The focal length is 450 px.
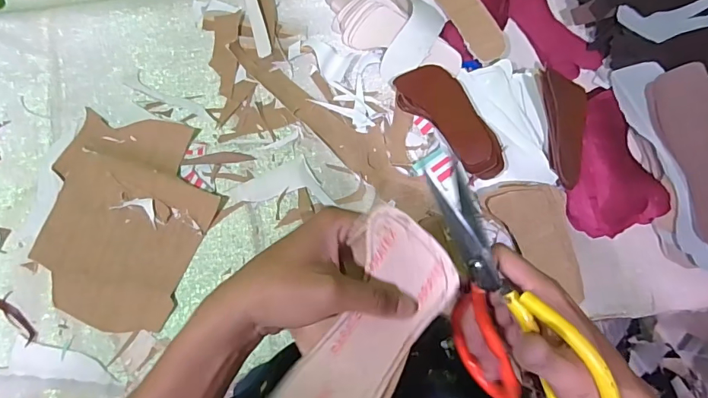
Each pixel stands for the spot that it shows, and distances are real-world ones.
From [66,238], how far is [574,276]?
71.5 centimetres

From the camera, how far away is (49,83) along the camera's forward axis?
683 millimetres

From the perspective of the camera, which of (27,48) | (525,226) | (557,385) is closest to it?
(557,385)

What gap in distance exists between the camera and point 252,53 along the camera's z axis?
0.695 metres

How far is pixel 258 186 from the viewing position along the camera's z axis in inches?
26.30

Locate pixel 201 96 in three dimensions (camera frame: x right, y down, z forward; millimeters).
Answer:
(-234, -159, 688)

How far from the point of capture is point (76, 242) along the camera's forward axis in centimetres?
64.6

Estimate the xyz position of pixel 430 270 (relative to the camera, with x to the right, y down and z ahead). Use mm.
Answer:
(51, 47, 305)

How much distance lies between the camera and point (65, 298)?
63.4cm

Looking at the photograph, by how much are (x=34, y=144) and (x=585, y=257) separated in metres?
0.834

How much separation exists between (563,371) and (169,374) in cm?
24.0

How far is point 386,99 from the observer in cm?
68.9

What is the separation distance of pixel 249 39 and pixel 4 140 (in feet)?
1.298

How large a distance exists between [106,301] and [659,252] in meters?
0.798

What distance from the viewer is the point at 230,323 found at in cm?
28.8

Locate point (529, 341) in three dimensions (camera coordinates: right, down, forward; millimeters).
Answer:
(95, 77, 249)

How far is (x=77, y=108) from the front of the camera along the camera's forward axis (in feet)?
2.225

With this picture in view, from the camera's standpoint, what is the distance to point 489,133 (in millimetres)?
643

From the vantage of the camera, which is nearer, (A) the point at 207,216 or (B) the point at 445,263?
(B) the point at 445,263

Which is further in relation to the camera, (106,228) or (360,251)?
(106,228)

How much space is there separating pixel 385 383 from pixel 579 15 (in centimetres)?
63.9

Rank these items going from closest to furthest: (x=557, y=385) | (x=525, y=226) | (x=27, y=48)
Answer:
1. (x=557, y=385)
2. (x=525, y=226)
3. (x=27, y=48)

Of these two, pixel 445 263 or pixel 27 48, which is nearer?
pixel 445 263
